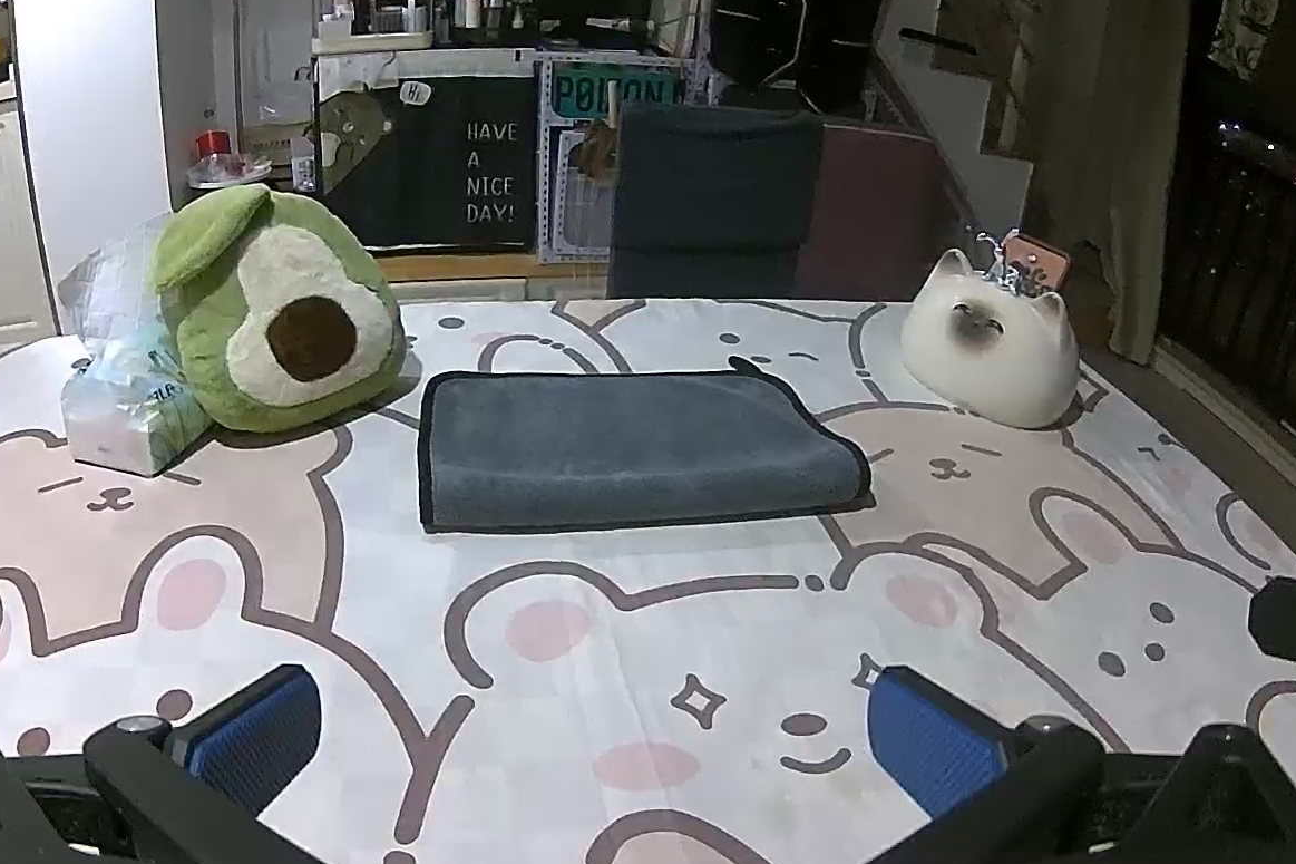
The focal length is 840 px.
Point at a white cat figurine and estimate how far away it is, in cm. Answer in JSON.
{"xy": [995, 352], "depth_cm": 64.7}
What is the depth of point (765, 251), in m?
1.486
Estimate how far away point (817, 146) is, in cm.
139.2
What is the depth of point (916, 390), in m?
0.712
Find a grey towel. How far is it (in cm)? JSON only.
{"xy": [513, 453], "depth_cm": 56.7}
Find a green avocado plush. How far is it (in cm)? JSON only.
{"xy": [276, 307], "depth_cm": 55.7}
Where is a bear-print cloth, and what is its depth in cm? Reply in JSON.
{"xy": [593, 715], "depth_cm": 40.0}
